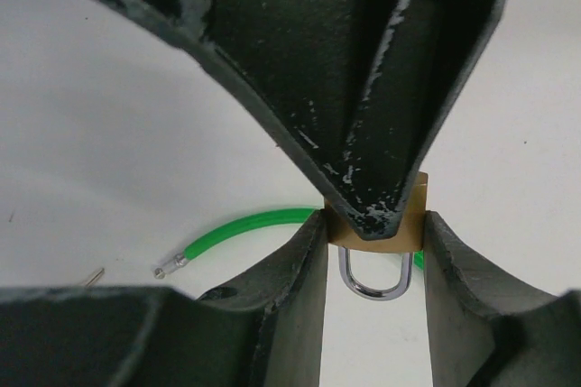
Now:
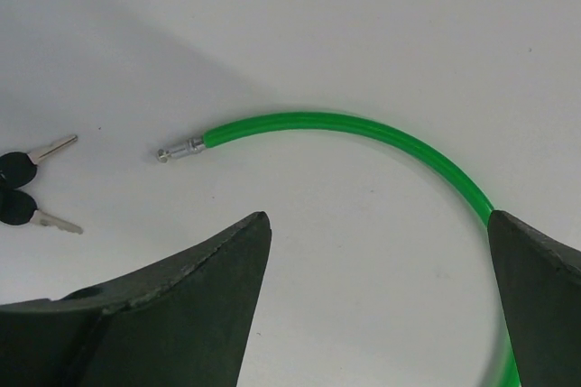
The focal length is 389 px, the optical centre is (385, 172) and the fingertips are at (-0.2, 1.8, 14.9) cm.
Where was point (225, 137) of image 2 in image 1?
[202, 248]
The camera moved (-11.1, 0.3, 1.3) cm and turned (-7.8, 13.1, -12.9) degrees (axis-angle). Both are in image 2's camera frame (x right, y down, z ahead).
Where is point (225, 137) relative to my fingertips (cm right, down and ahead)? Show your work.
Same point in image 1: (202, 248)
Lens distortion: small
Corrected for the turn = (202, 248) rotated by (7.8, -13.1, 12.9) degrees = (73, 142)
Shift in x = 73 - 225 = -152 px
Pixels from centre = 73 - 385 = -312 px
Depth = (focal length · move right - pixels from centre · move ahead) / shift = (389 · (-11.1) - (-312) · 1.3) / (-152) = (-4317.9 - (-405.6)) / (-152) = -3912.3 / (-152) = 25.7 cm
Right of the camera = (x - centre x) · depth / focal length = (225 - 385) · 25.7 / 389 = -10.6 cm
Down from the camera = (y - centre y) · depth / focal length = (137 - 172) · 25.7 / 389 = -2.3 cm
Offset = (right, down, depth) - fingertips = (-10.6, -2.3, 25.7) - (-0.2, 1.8, 14.9) = (-10.4, -4.1, 10.8) cm
Is that point where the fingertips would close? no
